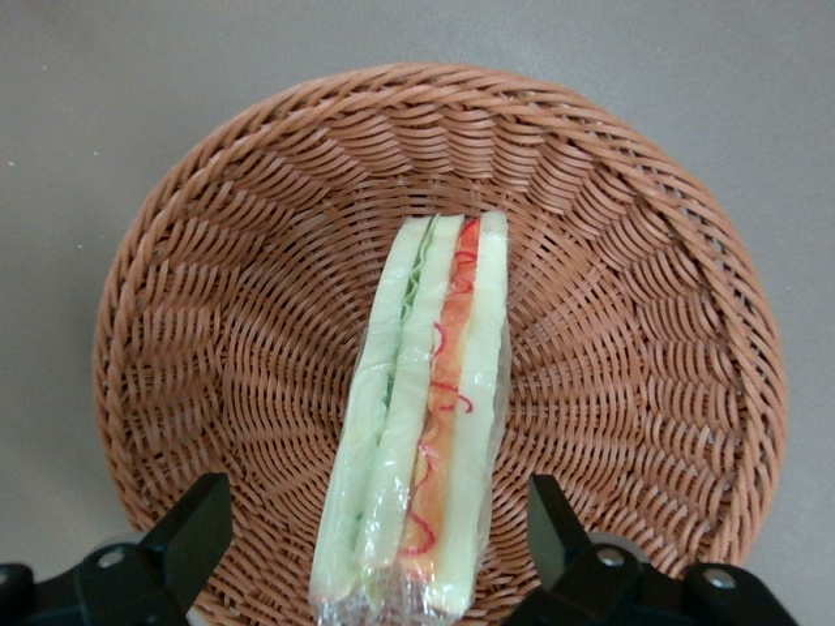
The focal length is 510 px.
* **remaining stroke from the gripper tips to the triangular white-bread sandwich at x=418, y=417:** 6 millimeters
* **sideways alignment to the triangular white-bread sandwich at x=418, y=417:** 11 millimeters to the right
